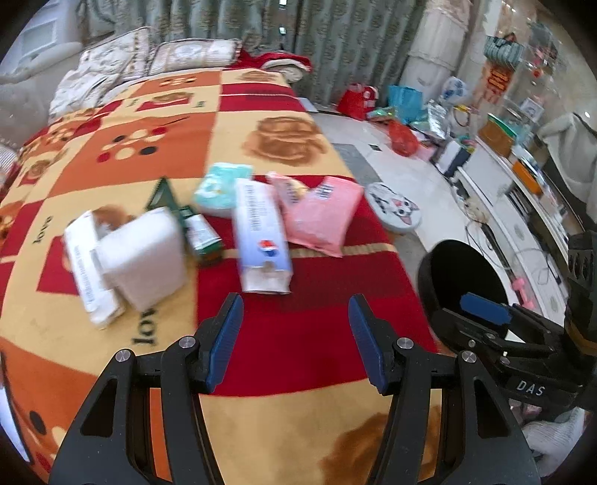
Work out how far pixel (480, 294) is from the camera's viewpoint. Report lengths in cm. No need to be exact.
32 cm
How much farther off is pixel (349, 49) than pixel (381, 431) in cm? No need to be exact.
132 cm
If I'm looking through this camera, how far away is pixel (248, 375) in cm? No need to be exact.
16 cm
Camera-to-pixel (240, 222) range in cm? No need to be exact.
21 cm
